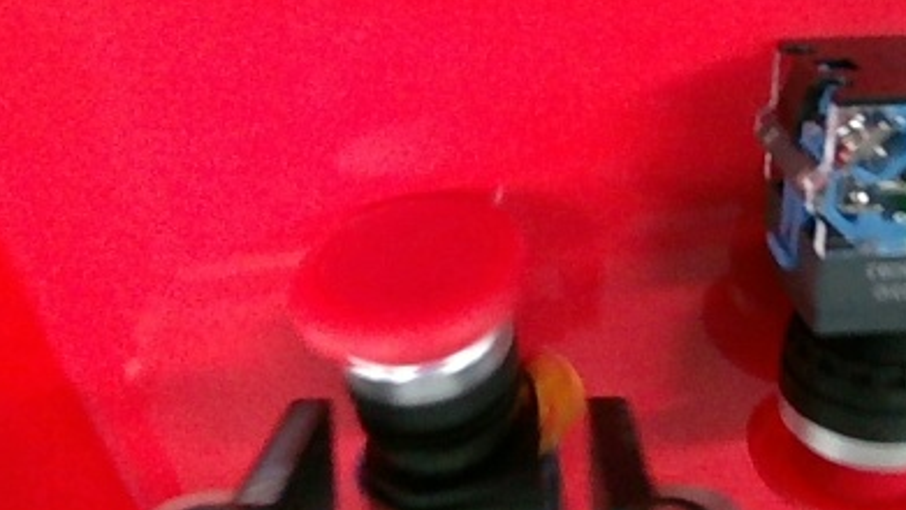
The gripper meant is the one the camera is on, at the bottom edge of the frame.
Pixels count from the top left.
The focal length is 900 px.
How far left/right must the TCP travel to sit in line with the red tray at column 117, row 45? [centimeters] Round it.
Lining my fingers up with the red tray at column 117, row 45 takes a sideways move of 5 cm to the left.
To aim at the red tray at column 117, row 45, must I shift up or down in what my camera sees?
To aim directly at the red tray at column 117, row 45, the end effector must shift, in its own camera frame, up.
